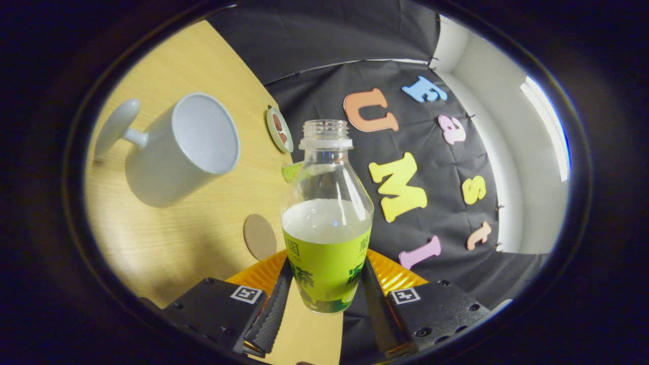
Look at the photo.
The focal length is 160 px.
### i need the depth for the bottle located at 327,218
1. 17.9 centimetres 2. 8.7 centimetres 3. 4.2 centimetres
2

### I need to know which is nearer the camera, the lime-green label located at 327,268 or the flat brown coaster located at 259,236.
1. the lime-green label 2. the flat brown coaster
1

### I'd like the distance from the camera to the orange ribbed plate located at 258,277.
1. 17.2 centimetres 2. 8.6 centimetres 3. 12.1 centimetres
2

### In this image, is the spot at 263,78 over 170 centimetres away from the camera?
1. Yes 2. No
2

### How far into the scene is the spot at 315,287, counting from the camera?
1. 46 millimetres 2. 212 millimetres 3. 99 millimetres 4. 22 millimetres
3

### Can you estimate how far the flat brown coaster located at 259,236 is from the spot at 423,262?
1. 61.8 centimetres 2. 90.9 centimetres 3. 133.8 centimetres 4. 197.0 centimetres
2

